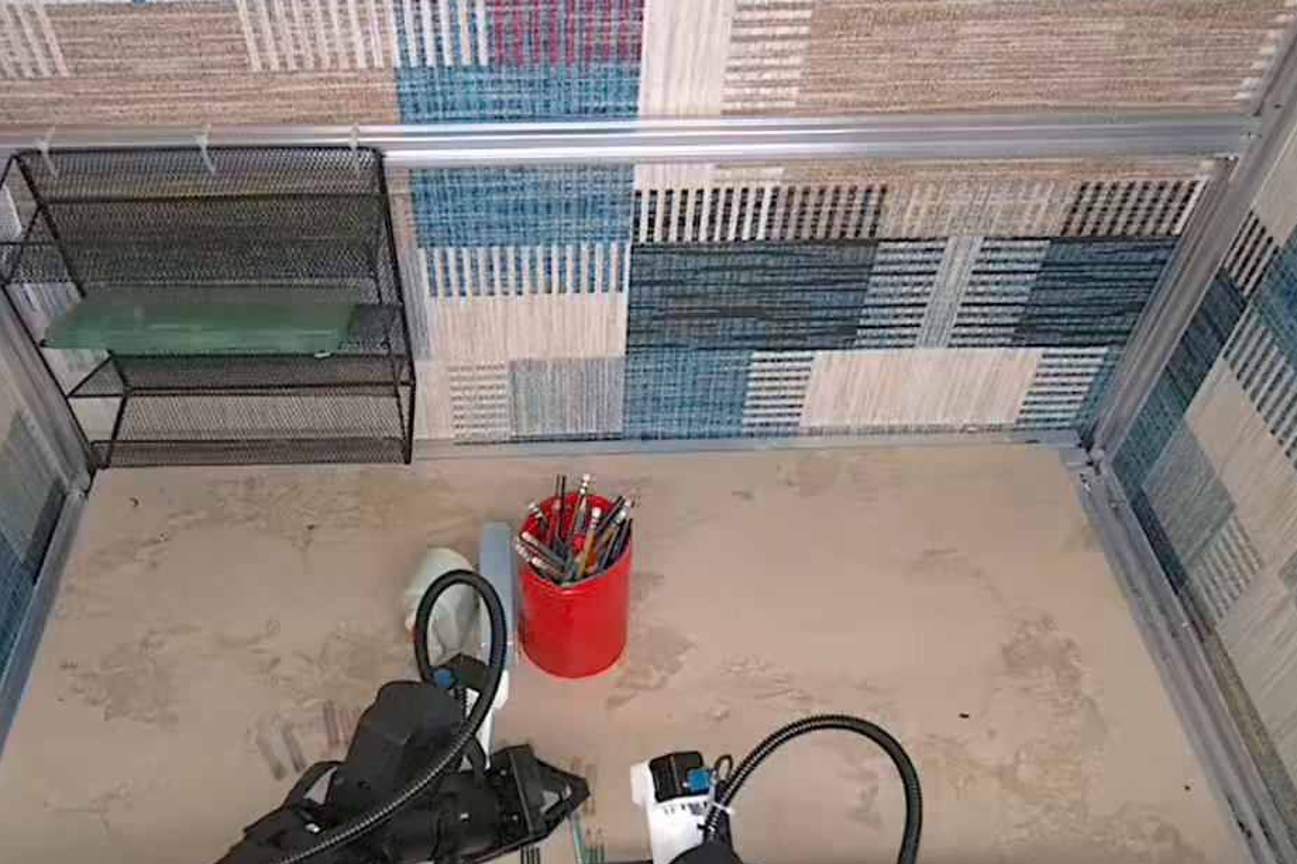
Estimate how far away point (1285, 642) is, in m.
0.98
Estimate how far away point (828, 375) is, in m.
1.21
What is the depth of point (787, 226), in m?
1.06
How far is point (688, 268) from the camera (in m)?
1.10
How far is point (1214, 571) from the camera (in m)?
1.08
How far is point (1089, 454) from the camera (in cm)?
124.8
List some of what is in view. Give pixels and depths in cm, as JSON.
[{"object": "black wire mesh shelf", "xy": [193, 309], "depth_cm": 99.4}, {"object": "red pencil holder cup", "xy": [574, 547], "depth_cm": 96.4}, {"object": "green board on shelf", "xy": [106, 320], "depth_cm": 100.1}]
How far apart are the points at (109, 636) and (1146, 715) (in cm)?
101.8
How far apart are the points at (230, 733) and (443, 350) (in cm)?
46.2
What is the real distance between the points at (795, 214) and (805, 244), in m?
0.04
